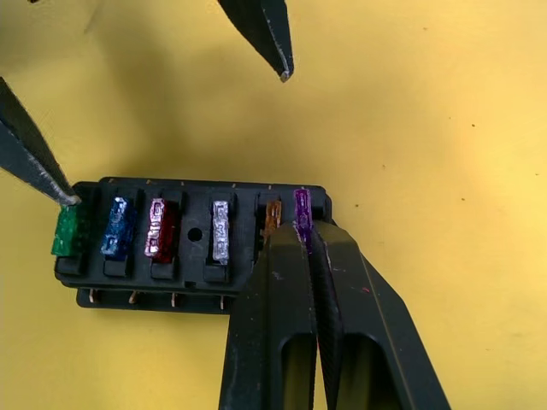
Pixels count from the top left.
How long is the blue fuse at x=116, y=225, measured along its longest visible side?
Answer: The longest measurement of the blue fuse at x=116, y=225 is around 2.0 centimetres.
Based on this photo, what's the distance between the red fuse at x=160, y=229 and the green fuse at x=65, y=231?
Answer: The direct distance between the red fuse at x=160, y=229 and the green fuse at x=65, y=231 works out to 3.0 centimetres.
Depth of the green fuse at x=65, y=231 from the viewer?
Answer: Looking through the camera, the green fuse at x=65, y=231 is about 10.2 centimetres away.
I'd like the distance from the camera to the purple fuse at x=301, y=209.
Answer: Seen from the camera, the purple fuse at x=301, y=209 lies at a depth of 10.1 centimetres.
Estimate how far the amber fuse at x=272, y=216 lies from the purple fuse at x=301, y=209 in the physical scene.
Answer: The segment joining the purple fuse at x=301, y=209 and the amber fuse at x=272, y=216 has a length of 1.1 centimetres.
